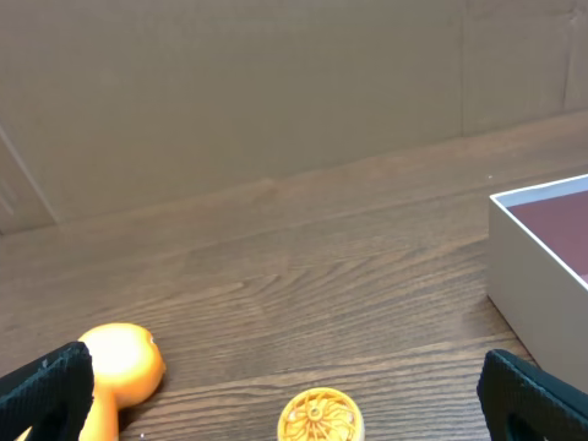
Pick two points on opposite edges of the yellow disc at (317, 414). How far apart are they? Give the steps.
Real span ≈ 4.8 cm
Edges: (281, 414), (360, 414)
Span in the image = 360 - 281 = 79 px
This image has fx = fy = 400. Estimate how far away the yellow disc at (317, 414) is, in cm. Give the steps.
Depth = focal length · real span / span in the image = 400 · 4.8 / 79 = 24.3 cm
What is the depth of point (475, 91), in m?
0.56
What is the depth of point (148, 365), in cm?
28.9
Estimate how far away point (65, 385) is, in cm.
8.4
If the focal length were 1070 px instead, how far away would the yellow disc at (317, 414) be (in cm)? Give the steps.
Depth = focal length · real span / span in the image = 1070 · 4.8 / 79 = 65.0 cm
